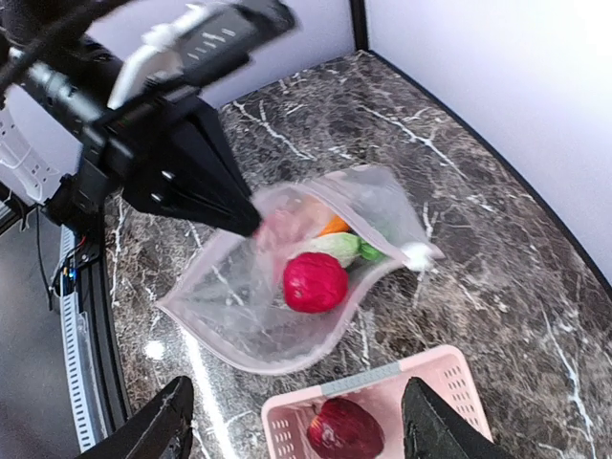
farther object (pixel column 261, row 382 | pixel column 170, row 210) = Pixel column 261, row 382.
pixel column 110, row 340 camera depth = 17.8 in.
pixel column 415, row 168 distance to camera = 20.1 in.
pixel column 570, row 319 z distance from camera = 13.1 in.
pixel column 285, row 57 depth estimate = 28.3 in.
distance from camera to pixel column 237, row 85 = 28.2 in.
